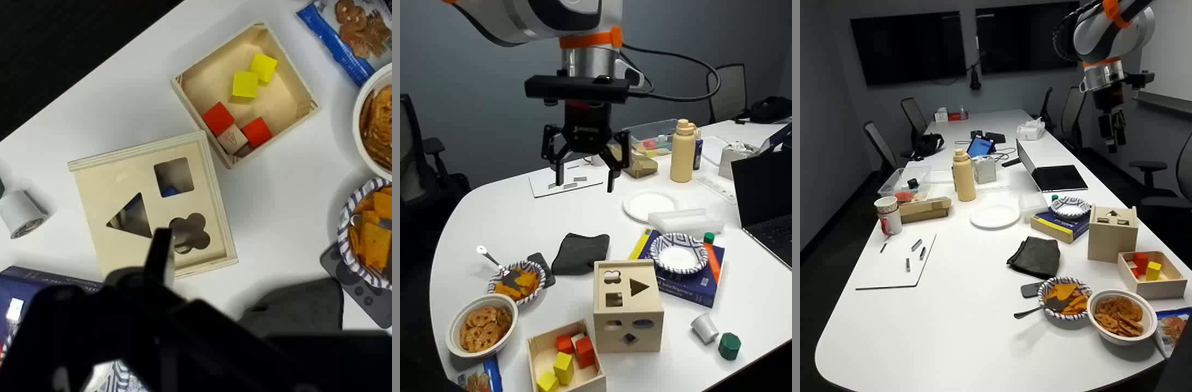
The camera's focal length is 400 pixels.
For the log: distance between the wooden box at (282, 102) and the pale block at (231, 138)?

94 millimeters

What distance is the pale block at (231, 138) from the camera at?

501 millimeters

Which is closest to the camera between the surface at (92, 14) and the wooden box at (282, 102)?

The wooden box at (282, 102)

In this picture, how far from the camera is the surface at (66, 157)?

540 millimeters

